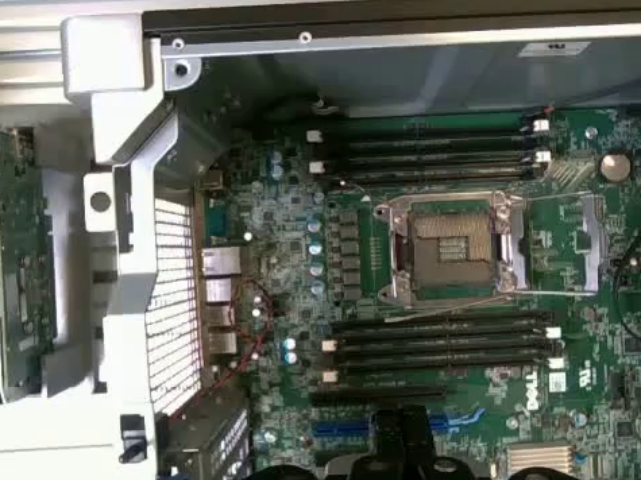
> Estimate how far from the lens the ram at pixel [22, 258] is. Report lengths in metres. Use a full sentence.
The range from the camera to the ram at pixel [22, 258] is 0.331 metres.
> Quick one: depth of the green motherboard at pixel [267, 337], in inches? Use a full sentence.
The depth of the green motherboard at pixel [267, 337] is 14.2 inches.
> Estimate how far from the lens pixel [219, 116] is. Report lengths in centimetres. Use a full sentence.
The depth of pixel [219, 116] is 30.6 centimetres.
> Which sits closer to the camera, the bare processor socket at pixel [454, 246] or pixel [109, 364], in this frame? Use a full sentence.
Out of the bare processor socket at pixel [454, 246] and pixel [109, 364], closest to the camera is pixel [109, 364].
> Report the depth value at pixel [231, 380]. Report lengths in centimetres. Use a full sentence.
From the lens, pixel [231, 380] is about 36.0 centimetres away.
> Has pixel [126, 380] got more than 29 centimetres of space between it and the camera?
No
